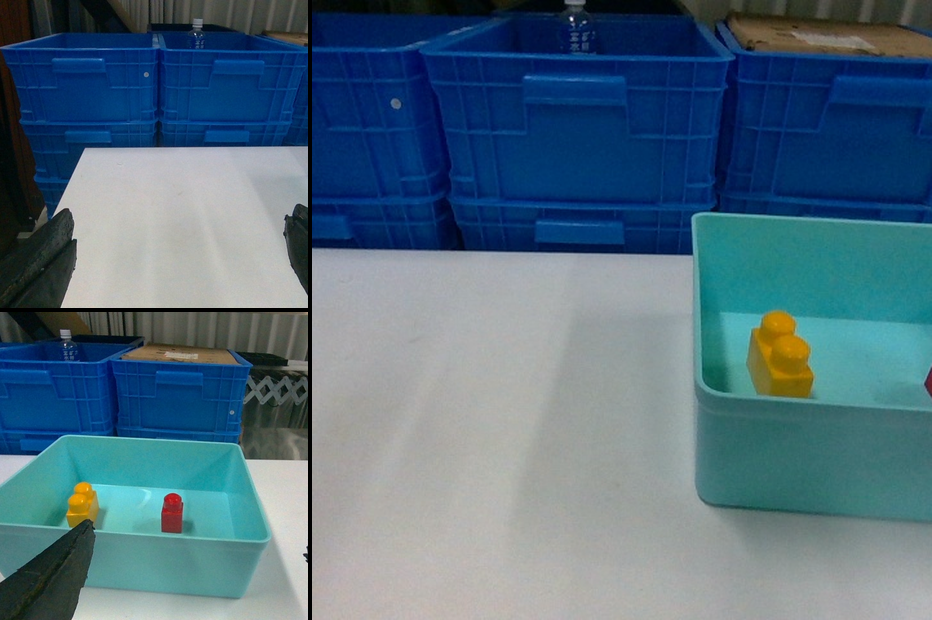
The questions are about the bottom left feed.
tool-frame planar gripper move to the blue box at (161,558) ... 1.1 inches left; 5.3 inches down
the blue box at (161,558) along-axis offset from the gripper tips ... 4.1 inches
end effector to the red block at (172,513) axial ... 8.2 inches
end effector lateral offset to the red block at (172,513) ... 0.9 inches left
